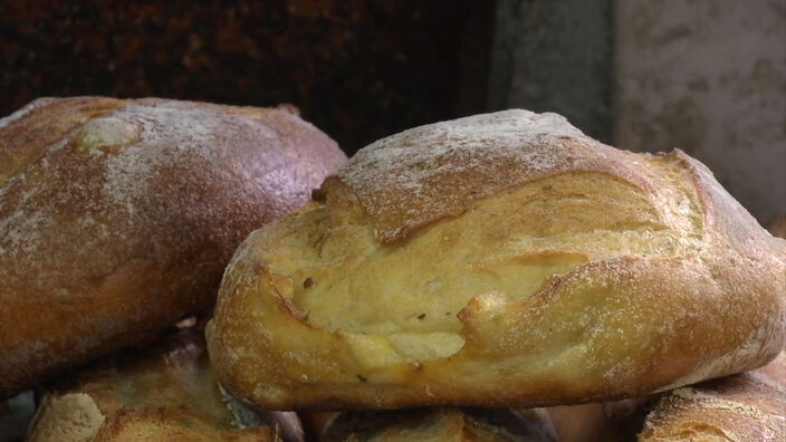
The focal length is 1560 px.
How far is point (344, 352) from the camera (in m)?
0.734
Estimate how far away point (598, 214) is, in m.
0.750
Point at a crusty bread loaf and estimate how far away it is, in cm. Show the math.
Pixel: (501, 276)
Edges: (220, 298), (783, 253)
Apparent size = √((783 − 220)² + (298 − 253)²) = 565 px
True size ≈ 27.0 cm
Depth = focal length × true size ÷ apparent size = 1560 × 27.0 ÷ 565 = 74.5 cm
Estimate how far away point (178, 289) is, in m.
0.879
